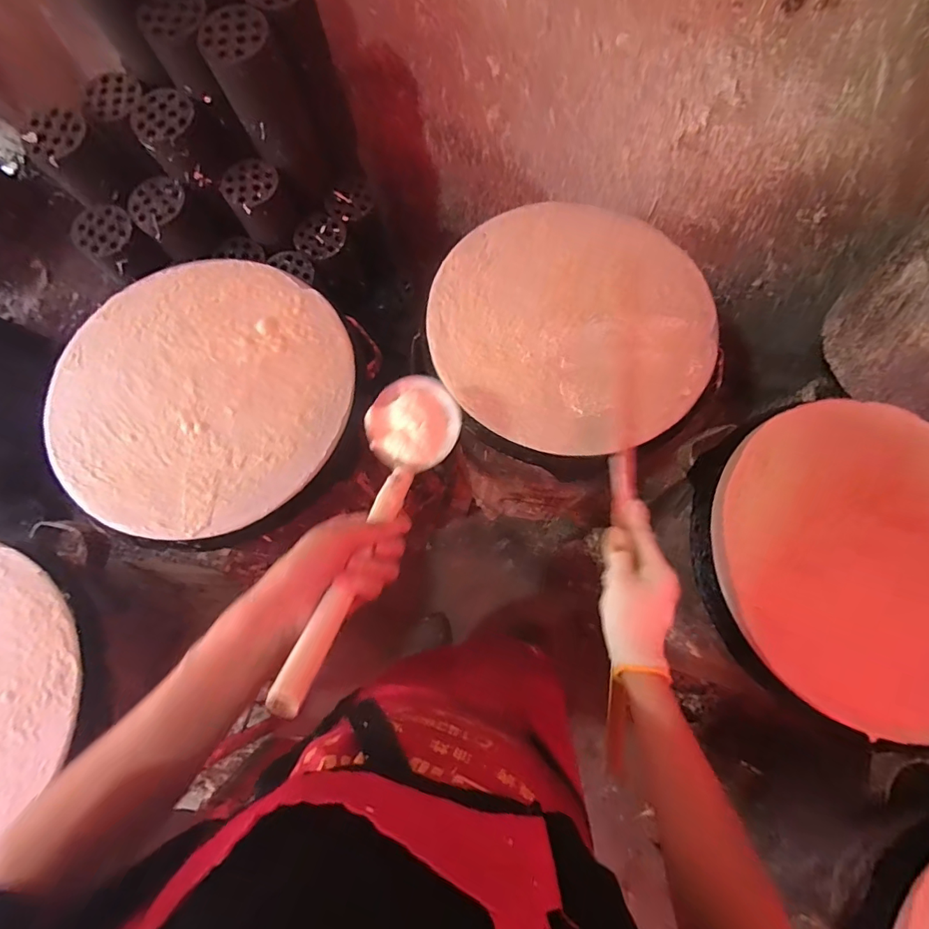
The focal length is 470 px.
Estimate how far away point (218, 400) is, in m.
0.570
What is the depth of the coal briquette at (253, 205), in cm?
82.5
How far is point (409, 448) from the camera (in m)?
0.366
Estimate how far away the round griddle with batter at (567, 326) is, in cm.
61.3
